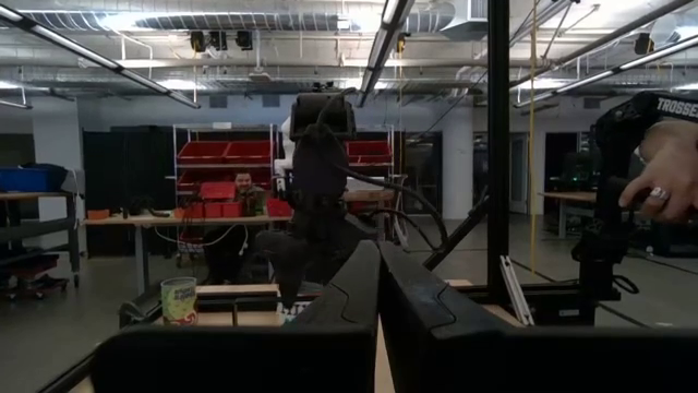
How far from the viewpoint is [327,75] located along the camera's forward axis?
4.54 meters

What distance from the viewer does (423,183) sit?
4832mm

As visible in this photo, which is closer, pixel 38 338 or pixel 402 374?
pixel 402 374

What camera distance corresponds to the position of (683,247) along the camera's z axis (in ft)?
14.55

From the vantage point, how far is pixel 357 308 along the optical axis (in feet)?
0.21

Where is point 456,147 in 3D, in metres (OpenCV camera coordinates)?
(1.446, -0.723, 4.868)

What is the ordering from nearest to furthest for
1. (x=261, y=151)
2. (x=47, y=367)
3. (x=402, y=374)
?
(x=402, y=374)
(x=47, y=367)
(x=261, y=151)

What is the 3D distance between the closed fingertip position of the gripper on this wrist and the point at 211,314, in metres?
0.75

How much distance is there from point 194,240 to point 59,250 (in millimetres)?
1614

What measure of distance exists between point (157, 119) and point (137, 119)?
266 mm

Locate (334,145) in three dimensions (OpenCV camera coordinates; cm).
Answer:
(-1.9, -6.2, 39.9)

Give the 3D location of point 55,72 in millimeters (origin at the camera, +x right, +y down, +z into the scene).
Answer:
(-3610, -1555, 4252)

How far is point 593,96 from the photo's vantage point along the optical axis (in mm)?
4834

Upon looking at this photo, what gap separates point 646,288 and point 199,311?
161.69 inches

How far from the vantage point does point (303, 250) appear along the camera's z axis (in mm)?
415

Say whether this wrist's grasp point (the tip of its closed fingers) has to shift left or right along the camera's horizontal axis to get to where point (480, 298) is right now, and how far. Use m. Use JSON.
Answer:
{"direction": "right", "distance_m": 0.288}

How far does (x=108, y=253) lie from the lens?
4.57 m

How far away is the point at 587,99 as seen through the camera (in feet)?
15.99

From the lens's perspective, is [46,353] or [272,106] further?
[272,106]

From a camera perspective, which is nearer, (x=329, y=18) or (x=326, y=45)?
(x=329, y=18)

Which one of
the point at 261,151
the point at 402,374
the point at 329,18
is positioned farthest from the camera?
the point at 261,151

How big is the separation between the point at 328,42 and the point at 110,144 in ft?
9.38

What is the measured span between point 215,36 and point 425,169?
3006 mm

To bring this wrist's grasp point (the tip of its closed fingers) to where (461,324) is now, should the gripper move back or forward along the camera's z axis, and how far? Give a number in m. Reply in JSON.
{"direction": "back", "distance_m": 0.050}

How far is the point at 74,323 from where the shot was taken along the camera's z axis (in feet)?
9.04

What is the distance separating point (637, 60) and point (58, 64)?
6.52 metres

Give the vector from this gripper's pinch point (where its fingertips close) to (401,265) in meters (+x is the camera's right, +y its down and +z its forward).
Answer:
(0.002, -0.003, -0.021)
